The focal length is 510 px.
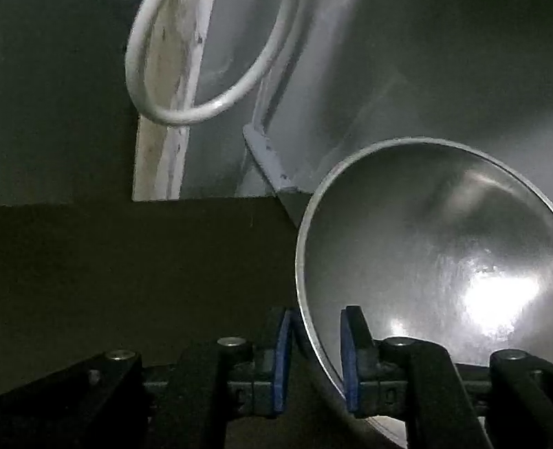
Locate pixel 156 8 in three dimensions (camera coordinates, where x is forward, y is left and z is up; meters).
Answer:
(0.453, 0.119, 0.205)

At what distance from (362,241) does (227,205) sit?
0.289 metres

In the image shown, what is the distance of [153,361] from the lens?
1.062 ft

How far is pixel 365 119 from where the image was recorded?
0.492 m

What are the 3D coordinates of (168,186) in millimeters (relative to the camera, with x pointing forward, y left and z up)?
(775, 167, 57)

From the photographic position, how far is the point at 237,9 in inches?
24.02

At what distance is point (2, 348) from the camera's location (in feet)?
0.972

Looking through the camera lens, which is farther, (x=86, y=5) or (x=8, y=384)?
(x=86, y=5)

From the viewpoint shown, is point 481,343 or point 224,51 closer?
point 481,343

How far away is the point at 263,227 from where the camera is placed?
46.0cm

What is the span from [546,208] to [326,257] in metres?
0.102

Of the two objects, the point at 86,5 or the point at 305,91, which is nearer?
the point at 305,91

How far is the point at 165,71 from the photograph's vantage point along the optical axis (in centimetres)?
66.5

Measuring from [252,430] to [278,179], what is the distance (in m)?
0.264

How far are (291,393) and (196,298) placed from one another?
0.332 feet

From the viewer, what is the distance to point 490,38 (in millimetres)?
338

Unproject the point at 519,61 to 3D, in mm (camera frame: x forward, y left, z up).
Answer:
(317, -170, 114)

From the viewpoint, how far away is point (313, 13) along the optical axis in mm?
564

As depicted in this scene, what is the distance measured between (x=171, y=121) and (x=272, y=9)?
19.5 cm

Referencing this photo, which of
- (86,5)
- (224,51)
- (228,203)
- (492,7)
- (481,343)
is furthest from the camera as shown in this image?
(86,5)

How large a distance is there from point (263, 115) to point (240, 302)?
1.247 feet

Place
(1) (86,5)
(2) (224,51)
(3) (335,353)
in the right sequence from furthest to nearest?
(1) (86,5) → (2) (224,51) → (3) (335,353)

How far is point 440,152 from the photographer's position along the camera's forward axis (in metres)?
0.205
